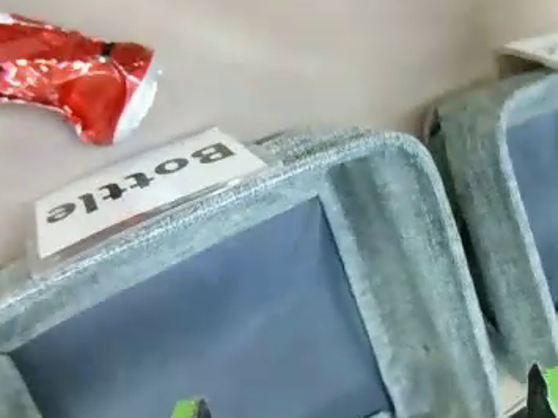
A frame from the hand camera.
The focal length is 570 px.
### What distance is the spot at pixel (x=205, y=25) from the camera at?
32.7 centimetres.

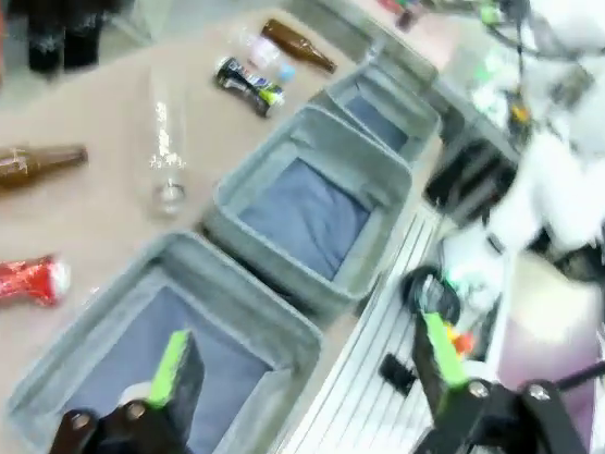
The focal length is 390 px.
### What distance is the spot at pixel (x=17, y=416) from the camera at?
25.3 centimetres.

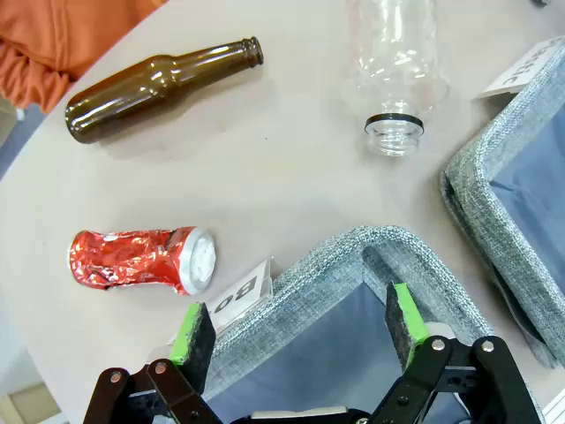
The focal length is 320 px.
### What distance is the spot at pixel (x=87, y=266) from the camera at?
23.0 centimetres.

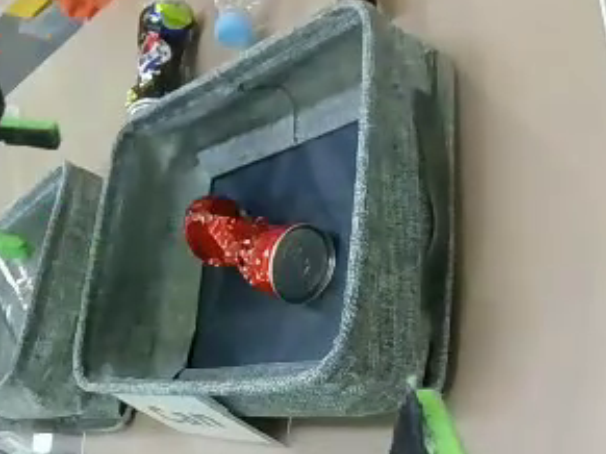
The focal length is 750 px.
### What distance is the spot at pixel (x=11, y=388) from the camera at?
56.9 centimetres.

